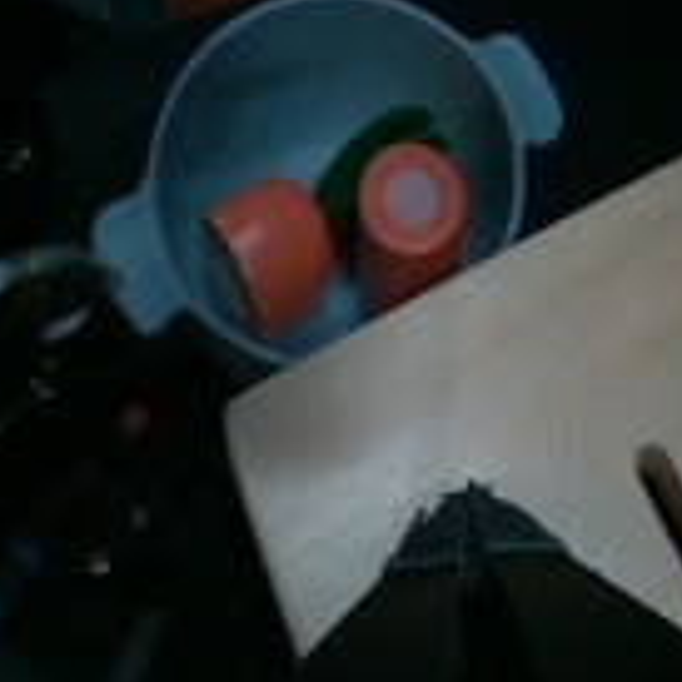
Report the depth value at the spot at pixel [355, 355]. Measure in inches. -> The spot at pixel [355, 355] has a depth from the camera of 5.7 inches.
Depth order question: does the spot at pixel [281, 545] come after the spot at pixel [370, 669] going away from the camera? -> Yep.
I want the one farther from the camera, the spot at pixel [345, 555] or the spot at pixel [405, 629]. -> From the camera's viewpoint, the farther of the spot at pixel [345, 555] and the spot at pixel [405, 629] is the spot at pixel [345, 555].
